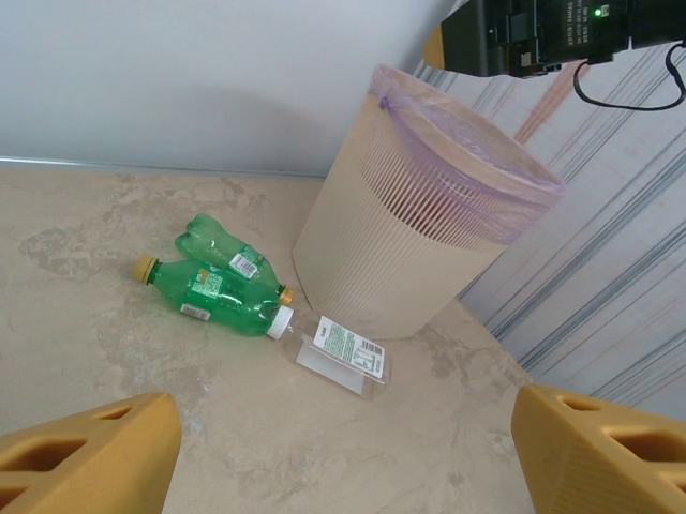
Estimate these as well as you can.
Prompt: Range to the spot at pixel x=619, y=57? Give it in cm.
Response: Approximately 66.7 cm.

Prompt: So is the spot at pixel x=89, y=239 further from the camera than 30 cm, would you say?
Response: Yes.

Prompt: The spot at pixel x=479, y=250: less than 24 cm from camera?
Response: No.

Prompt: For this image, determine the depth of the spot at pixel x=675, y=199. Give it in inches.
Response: Approximately 24.9 in.

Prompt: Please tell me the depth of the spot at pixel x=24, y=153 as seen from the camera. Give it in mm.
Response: Approximately 614 mm.

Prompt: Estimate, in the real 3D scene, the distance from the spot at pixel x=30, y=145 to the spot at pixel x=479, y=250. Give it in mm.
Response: Approximately 654 mm.

